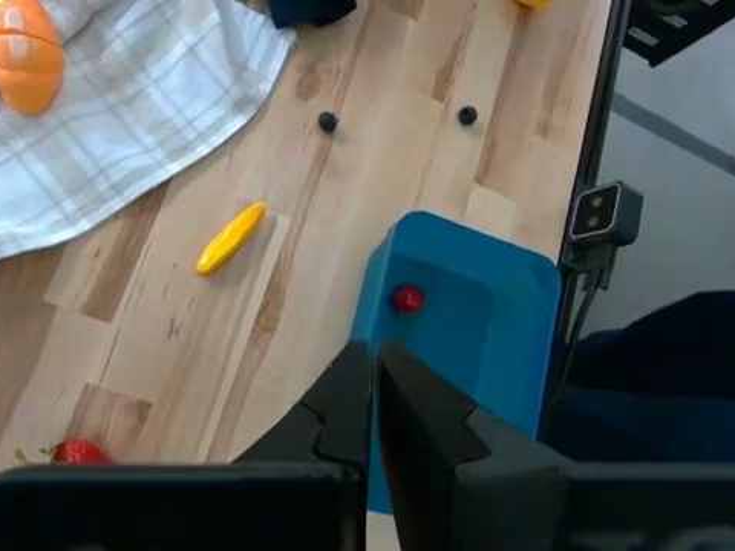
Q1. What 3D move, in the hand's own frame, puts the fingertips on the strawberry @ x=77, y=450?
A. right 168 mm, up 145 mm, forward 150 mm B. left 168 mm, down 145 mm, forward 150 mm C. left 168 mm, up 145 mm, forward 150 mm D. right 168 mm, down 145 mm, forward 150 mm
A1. B

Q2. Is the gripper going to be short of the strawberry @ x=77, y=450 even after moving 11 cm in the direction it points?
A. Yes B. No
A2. A

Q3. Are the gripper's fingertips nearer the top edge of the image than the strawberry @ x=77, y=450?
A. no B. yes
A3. B

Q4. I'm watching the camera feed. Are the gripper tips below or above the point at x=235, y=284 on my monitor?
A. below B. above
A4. A

